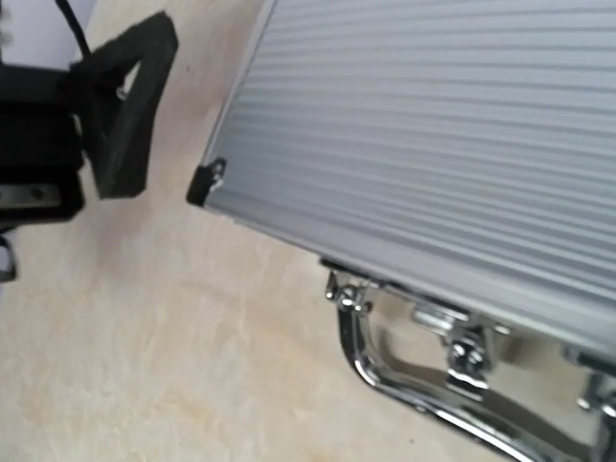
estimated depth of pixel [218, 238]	30.1 centimeters
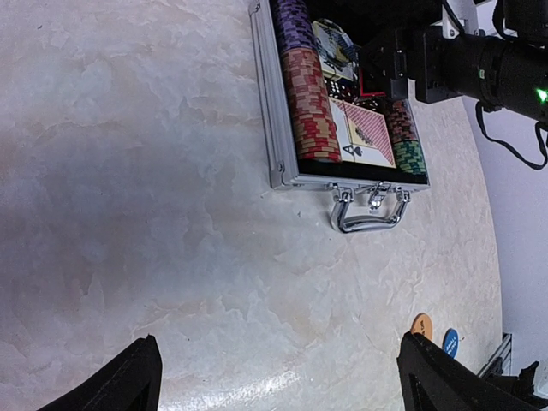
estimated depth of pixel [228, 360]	19.0 centimeters
